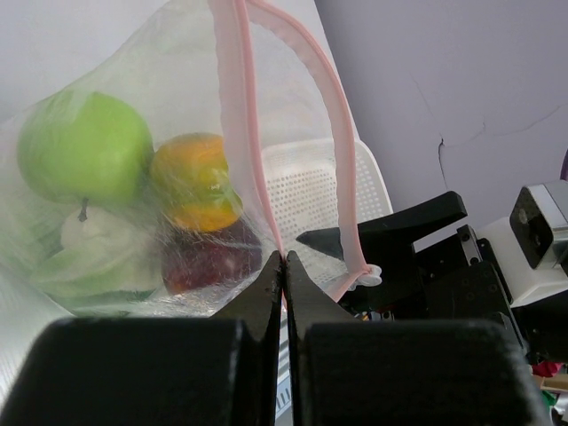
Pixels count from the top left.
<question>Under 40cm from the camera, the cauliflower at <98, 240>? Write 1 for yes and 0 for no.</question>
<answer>1</answer>
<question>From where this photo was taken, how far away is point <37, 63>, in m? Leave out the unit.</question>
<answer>0.377</answer>
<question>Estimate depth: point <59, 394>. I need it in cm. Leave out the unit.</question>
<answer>3.0</answer>
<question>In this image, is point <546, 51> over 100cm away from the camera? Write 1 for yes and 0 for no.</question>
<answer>0</answer>
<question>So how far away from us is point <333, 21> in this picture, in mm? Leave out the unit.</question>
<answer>898</answer>
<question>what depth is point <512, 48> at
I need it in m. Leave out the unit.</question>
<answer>0.670</answer>
